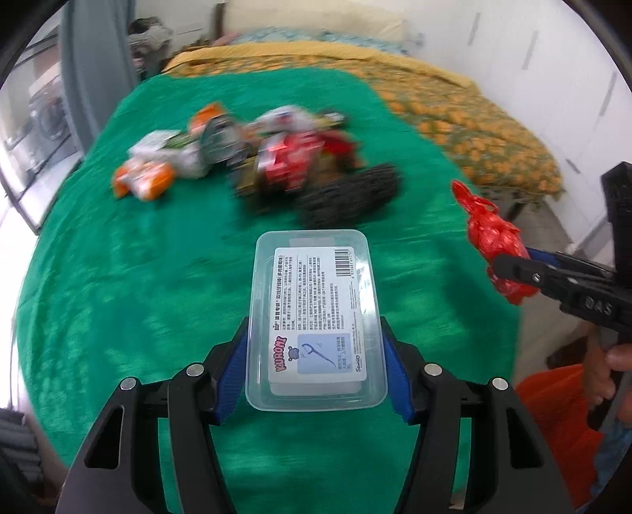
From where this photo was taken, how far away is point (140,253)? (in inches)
Around 7 inches.

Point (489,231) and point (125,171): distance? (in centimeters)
Around 38 centimeters.

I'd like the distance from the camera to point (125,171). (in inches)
Around 8 inches.

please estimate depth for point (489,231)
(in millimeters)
Around 153 millimeters.

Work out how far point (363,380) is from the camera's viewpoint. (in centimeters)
Around 9 centimeters.

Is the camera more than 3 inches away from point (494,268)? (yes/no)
Yes.

